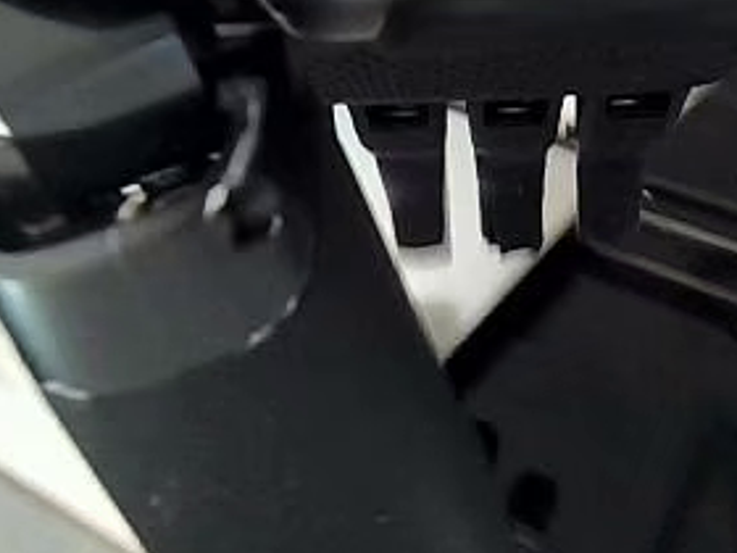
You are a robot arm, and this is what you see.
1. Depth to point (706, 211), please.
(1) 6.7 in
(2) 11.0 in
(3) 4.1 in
2
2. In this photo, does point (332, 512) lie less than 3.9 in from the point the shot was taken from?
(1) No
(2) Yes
2
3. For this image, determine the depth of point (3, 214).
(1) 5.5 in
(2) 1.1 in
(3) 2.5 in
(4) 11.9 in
3
